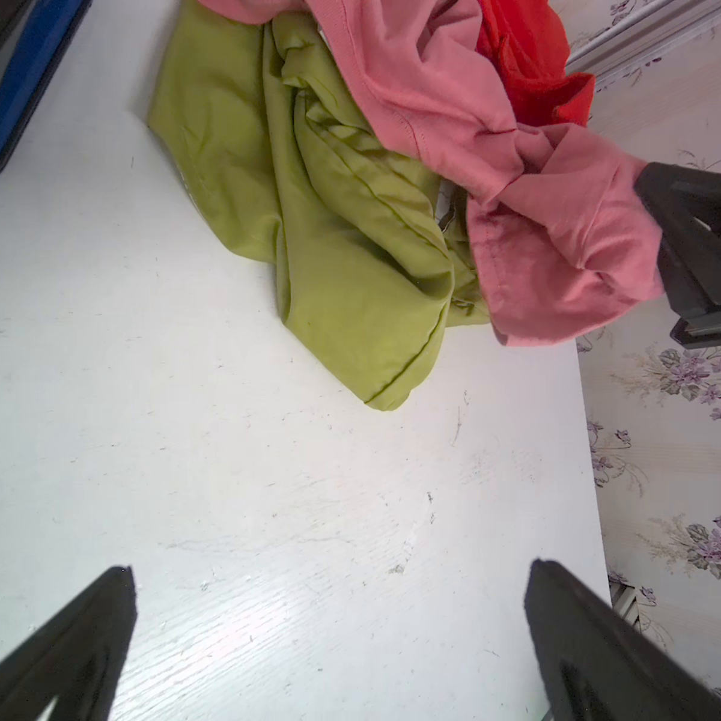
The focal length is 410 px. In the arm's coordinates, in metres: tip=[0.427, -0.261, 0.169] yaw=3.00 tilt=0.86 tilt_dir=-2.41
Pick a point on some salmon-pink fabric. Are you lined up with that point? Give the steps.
Salmon-pink fabric: pixel (565, 231)
Going straight down, the gripper lands at: (156, 496)
Error right in the picture ≈ 0.178 m
Error up in the picture ≈ 0.136 m
Picture right, in the arm's axes = (cos(yaw), sin(yaw)) = (cos(3.00), sin(3.00)) = (-0.990, 0.141)
Picture up, in the arm's axes = (-sin(yaw), cos(yaw)) = (-0.141, -0.990)
Move = error right × picture right + error up × picture up = 0.178 × (-0.990, 0.141) + 0.136 × (-0.141, -0.990) = (-0.195, -0.110) m
Target = tip + move = (0.427, -0.261) + (-0.195, -0.110) = (0.232, -0.371) m
Length of the move = √((-0.195)² + (-0.110)²) = 0.224 m
Lined up (within 0.02 m)? 0.224 ≥ 0.02, so no
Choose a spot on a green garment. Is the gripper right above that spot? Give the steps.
Green garment: pixel (308, 199)
Going straight down, the gripper lands at: (156, 496)
Error right in the picture ≈ 0.070 m
Error up in the picture ≈ 0.166 m
Picture right, in the arm's axes = (cos(yaw), sin(yaw)) = (cos(3.00), sin(3.00)) = (-0.990, 0.141)
Picture up, in the arm's axes = (-sin(yaw), cos(yaw)) = (-0.141, -0.990)
Move = error right × picture right + error up × picture up = 0.070 × (-0.990, 0.141) + 0.166 × (-0.141, -0.990) = (-0.093, -0.154) m
Target = tip + move = (0.427, -0.261) + (-0.093, -0.154) = (0.334, -0.415) m
Length of the move = √((-0.093)² + (-0.154)²) = 0.180 m
Lined up (within 0.02 m)? 0.180 ≥ 0.02, so no
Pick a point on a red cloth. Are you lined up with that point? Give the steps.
Red cloth: pixel (524, 46)
Going straight down, the gripper lands at: (156, 496)
Error right in the picture ≈ 0.238 m
Error up in the picture ≈ 0.317 m
Picture right, in the arm's axes = (cos(yaw), sin(yaw)) = (cos(3.00), sin(3.00)) = (-0.990, 0.141)
Picture up, in the arm's axes = (-sin(yaw), cos(yaw)) = (-0.141, -0.990)
Move = error right × picture right + error up × picture up = 0.238 × (-0.990, 0.141) + 0.317 × (-0.141, -0.990) = (-0.280, -0.280) m
Target = tip + move = (0.427, -0.261) + (-0.280, -0.280) = (0.147, -0.541) m
Length of the move = √((-0.280)² + (-0.280)²) = 0.396 m
Lined up (within 0.02 m)? 0.396 ≥ 0.02, so no
